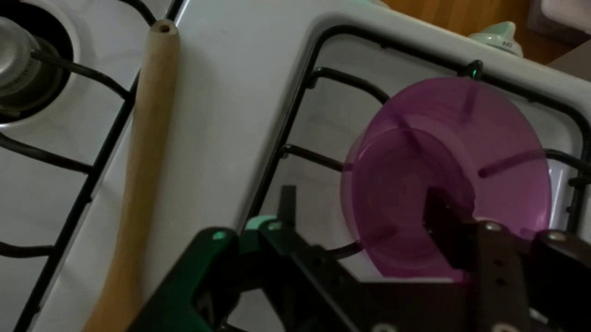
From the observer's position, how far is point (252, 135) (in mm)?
243

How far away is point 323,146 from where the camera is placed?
0.820ft

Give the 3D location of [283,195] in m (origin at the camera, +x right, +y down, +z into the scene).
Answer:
(-0.006, 0.012, 0.147)

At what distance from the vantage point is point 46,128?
0.252 meters

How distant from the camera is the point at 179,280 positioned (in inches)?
3.65

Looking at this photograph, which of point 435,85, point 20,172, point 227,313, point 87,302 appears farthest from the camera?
point 20,172

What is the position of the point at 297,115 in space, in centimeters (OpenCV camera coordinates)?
(0.0, -3.9, 25.2)

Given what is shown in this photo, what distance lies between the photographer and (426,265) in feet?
0.704

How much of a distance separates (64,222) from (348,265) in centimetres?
19.9

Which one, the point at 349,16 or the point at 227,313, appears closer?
the point at 227,313

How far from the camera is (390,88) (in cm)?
26.3

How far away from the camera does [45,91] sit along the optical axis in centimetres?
26.2

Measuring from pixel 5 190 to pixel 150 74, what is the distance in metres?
0.136

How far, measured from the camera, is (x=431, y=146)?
9.03 inches

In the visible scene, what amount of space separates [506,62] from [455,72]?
4.0cm

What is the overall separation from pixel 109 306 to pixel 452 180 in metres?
0.235

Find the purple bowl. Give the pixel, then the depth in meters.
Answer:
(429,157), 0.233 meters

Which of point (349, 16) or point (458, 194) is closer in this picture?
point (458, 194)
